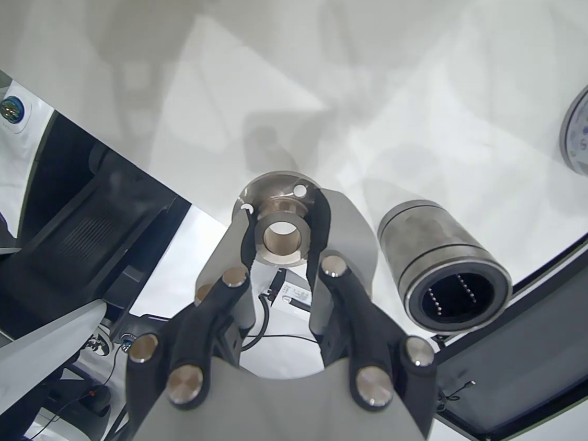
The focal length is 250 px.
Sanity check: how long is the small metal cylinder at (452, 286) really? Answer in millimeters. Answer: Around 85 millimeters, longest side.
